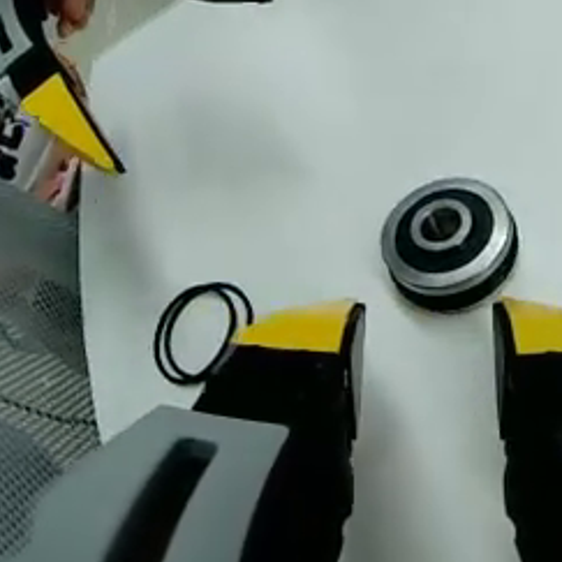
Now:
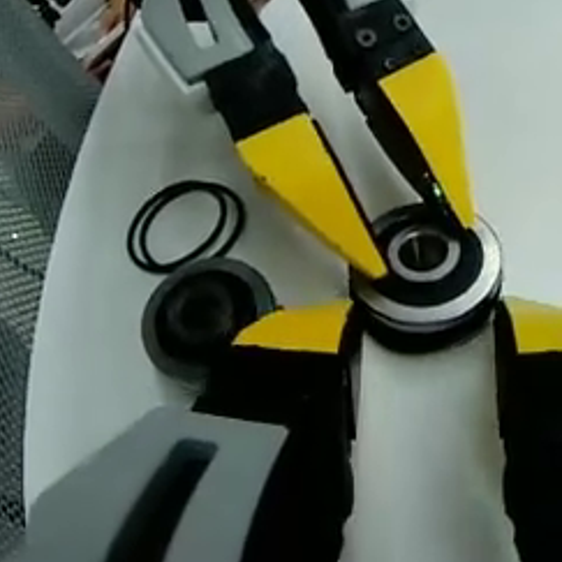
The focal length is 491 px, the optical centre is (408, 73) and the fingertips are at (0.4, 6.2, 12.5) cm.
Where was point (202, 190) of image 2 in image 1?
[206, 293]
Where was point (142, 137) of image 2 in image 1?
[134, 253]
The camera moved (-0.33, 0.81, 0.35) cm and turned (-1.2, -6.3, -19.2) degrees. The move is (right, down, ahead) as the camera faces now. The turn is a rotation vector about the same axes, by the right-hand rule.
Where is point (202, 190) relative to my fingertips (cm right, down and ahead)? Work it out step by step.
Same point in image 1: (206, 293)
Lens distortion: too large to triangulate
Estimated depth ≈ 18.0 cm
Right of the camera ≈ -8.3 cm
Down from the camera ≈ 4.7 cm
From the fingertips = (right, down, depth) − fingertips = (-8.3, 4.7, 18.0) − (0.4, 6.2, 12.5) = (-8.7, -1.5, 5.5) cm
Between the fingers? no
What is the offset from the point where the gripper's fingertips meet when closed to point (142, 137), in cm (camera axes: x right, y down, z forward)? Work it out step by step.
Same point in image 1: (134, 253)
Lens distortion: too large to triangulate
Estimated depth ≈ 21.3 cm
Right of the camera ≈ -13.0 cm
Down from the camera ≈ 3.1 cm
From the fingertips = (right, down, depth) − fingertips = (-13.0, 3.1, 21.3) − (0.4, 6.2, 12.5) = (-13.4, -3.1, 8.8) cm
Between the fingers? no
